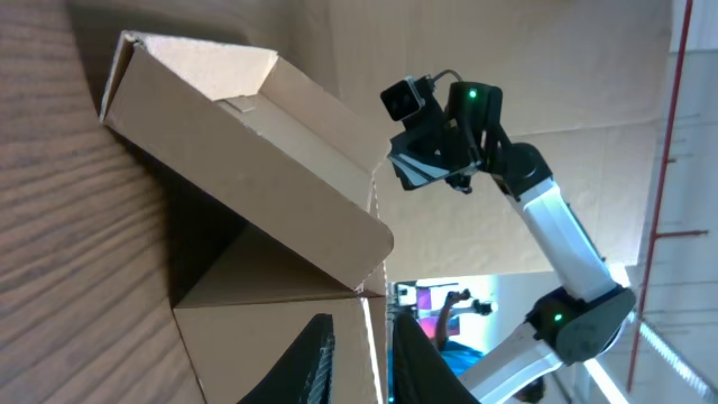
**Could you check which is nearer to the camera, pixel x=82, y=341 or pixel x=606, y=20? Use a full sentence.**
Of the two, pixel x=82, y=341 and pixel x=606, y=20, the one nearest the camera is pixel x=82, y=341.

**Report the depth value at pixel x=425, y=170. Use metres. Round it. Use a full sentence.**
In this image, the depth of pixel x=425, y=170 is roughly 0.40 meters.

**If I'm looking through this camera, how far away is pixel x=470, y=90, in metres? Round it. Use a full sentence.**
From the lens, pixel x=470, y=90 is about 0.47 meters away.

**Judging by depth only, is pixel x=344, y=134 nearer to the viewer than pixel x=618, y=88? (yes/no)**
Yes

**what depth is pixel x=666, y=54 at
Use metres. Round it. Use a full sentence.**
In camera coordinates, pixel x=666, y=54 has a depth of 0.82 meters.

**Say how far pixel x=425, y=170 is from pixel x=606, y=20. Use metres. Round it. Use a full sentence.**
The 3D distance between pixel x=425, y=170 and pixel x=606, y=20 comes to 0.74 meters.

